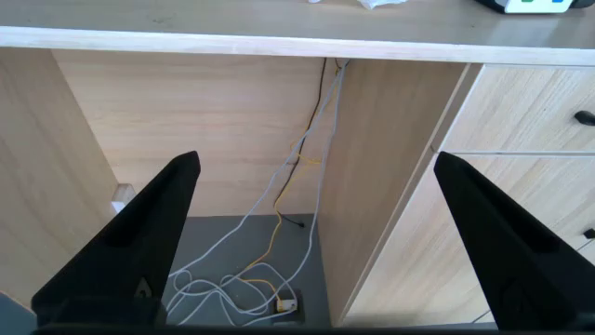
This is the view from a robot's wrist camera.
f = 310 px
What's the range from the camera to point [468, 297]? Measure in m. 0.783 meters
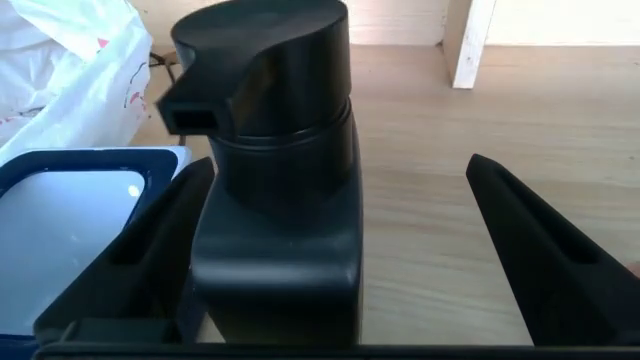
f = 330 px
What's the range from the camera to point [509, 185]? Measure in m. 0.100 meters
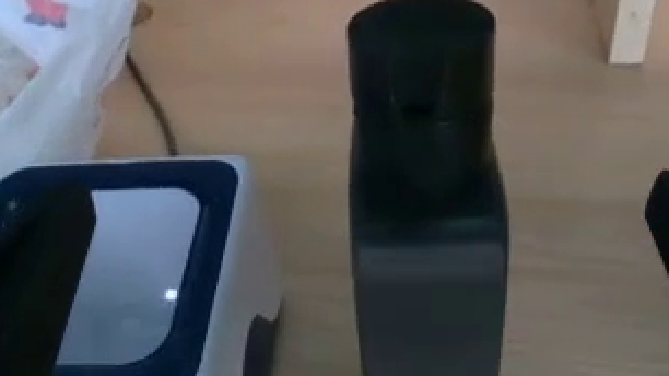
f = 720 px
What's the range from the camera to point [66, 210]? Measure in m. 0.112 meters
